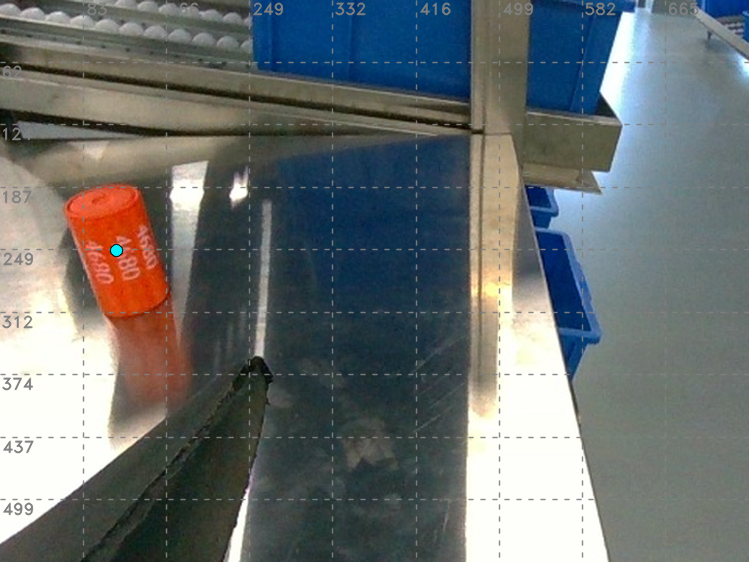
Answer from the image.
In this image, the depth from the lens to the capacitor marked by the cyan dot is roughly 41.7 centimetres.
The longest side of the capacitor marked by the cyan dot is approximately 9.2 centimetres.
